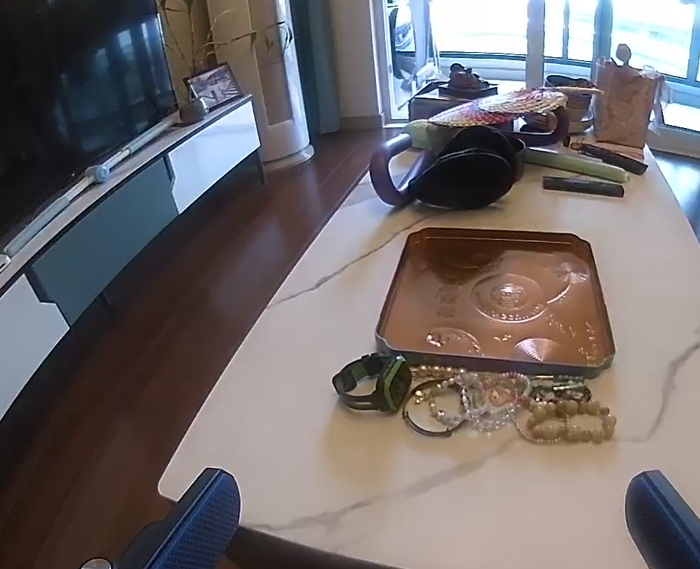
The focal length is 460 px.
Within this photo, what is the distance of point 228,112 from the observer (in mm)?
1665

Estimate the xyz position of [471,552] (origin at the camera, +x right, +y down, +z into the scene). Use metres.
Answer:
(0.087, 0.202, 0.295)

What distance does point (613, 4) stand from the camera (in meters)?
1.696

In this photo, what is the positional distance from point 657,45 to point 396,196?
330.3 cm

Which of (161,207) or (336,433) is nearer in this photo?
(336,433)

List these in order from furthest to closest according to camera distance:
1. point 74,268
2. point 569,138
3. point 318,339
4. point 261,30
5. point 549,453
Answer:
point 261,30 → point 74,268 → point 569,138 → point 318,339 → point 549,453

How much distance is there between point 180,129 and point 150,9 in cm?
49.2

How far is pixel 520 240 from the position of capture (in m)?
0.608

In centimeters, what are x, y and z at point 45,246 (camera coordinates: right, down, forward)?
(-79.8, -12.2, 100.0)

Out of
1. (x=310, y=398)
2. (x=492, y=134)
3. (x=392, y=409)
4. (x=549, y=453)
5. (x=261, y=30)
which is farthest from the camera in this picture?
(x=261, y=30)

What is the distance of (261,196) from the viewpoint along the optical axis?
190.1cm

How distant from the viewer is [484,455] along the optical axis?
1.190 ft

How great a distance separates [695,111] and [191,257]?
344.4 centimetres

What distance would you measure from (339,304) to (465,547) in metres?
0.330

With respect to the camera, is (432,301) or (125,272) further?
(125,272)

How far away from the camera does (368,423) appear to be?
41.4cm

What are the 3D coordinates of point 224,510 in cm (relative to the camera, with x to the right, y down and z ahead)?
(-3.5, 5.6, 10.5)

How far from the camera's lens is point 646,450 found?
32.7cm

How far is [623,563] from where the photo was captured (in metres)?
0.254

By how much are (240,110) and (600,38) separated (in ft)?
5.724

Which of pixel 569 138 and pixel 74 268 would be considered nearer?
pixel 569 138

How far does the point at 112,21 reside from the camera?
1189 millimetres
